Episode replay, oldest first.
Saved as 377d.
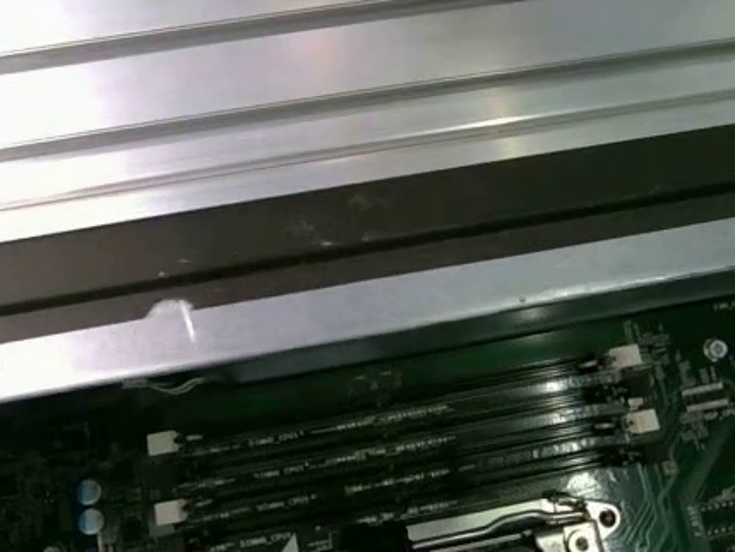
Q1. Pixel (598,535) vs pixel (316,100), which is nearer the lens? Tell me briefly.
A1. Pixel (598,535) is the nearer one.

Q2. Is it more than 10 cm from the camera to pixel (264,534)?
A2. Yep

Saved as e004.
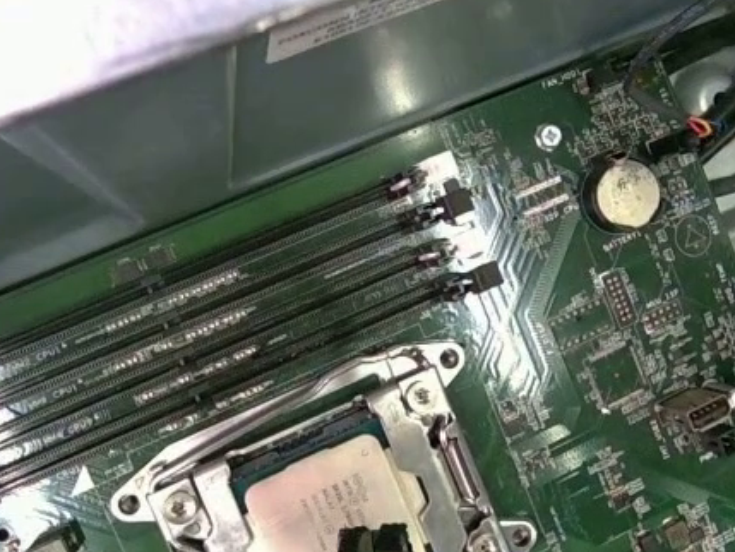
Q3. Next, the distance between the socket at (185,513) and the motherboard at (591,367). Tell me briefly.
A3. Just about 12.2 cm.

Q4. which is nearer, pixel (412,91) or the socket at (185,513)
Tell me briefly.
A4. Pixel (412,91) is closest.

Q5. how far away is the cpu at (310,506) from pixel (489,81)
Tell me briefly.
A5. It's about 12.0 cm.

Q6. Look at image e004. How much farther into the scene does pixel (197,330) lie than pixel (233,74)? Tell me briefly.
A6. 9.6 cm more distance.

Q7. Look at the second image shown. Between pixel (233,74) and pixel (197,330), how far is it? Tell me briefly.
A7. Straight line: 10.8 cm.

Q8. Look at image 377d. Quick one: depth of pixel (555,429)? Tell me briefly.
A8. Roughly 22.8 cm from the viewpoint.

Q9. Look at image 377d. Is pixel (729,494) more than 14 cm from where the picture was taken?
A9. Yep

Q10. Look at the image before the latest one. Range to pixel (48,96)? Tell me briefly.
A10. Roughly 25.6 cm.

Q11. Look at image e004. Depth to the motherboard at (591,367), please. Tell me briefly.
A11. Roughly 20.3 cm.

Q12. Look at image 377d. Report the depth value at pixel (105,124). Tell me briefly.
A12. Its depth is about 25.6 cm.

